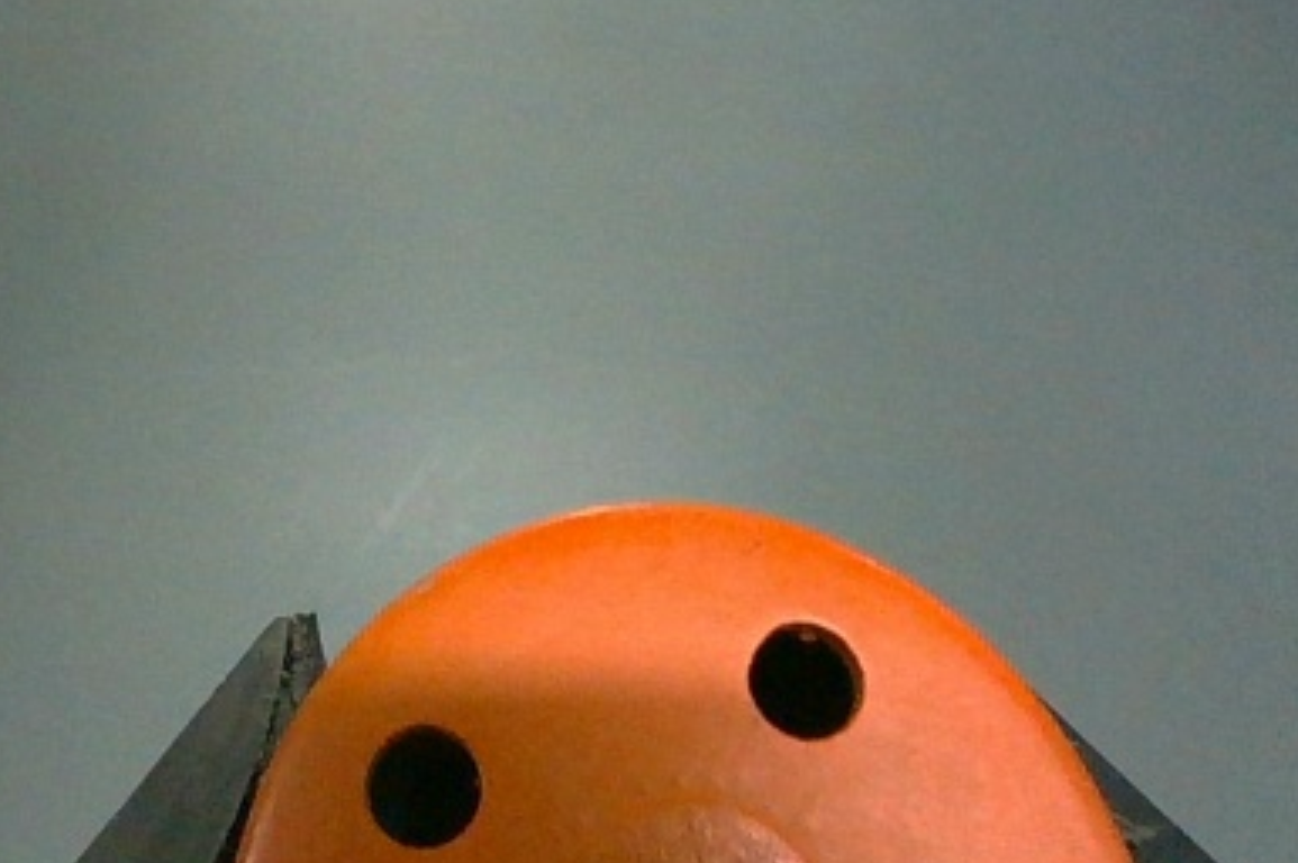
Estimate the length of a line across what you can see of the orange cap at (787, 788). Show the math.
True span ≈ 4.2 cm
Opposite edges: (261, 788), (1097, 788)
Span in pixels = 1097 − 261 = 836 px
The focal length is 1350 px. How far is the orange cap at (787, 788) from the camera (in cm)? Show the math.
Distance from the camera = focal length × true span ÷ span in pixels = 1350 × 4.2 ÷ 836 = 6.8 cm
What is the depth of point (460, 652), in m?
0.070
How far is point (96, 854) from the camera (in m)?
0.071
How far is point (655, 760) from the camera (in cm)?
6.6
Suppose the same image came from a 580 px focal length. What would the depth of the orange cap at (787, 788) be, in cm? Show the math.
Distance from the camera = focal length × true span ÷ span in pixels = 580 × 4.2 ÷ 836 = 2.9 cm
